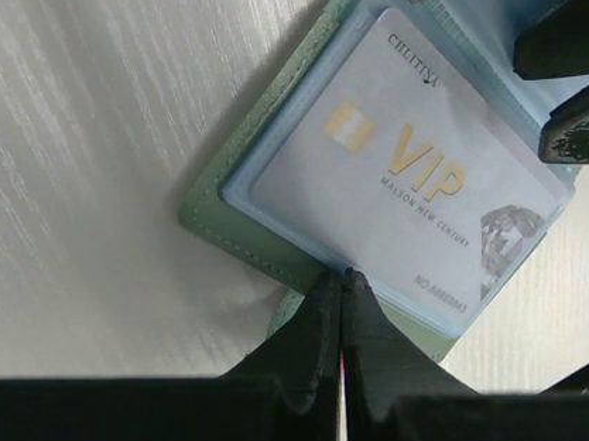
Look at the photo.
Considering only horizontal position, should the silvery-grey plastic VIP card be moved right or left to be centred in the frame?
Left.

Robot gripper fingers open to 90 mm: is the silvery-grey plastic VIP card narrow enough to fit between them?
Yep.

